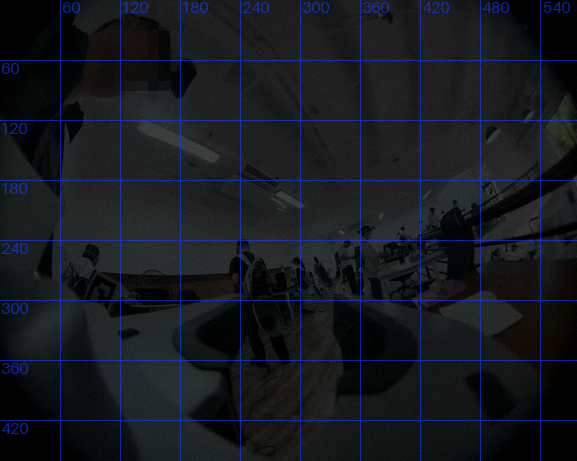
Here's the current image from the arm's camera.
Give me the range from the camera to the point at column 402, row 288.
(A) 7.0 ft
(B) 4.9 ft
(A) 7.0 ft
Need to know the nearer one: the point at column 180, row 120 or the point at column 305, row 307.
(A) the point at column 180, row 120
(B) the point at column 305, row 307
(A) the point at column 180, row 120
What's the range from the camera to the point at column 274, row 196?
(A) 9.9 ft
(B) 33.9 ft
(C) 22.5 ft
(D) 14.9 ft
(A) 9.9 ft
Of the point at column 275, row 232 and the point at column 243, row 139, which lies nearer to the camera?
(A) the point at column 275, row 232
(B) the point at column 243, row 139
(B) the point at column 243, row 139
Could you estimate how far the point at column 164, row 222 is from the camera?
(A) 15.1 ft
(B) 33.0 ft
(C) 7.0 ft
(C) 7.0 ft
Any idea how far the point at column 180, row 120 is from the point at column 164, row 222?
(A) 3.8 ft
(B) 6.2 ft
(B) 6.2 ft
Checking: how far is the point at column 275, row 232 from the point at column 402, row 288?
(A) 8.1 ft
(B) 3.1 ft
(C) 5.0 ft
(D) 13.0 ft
(D) 13.0 ft
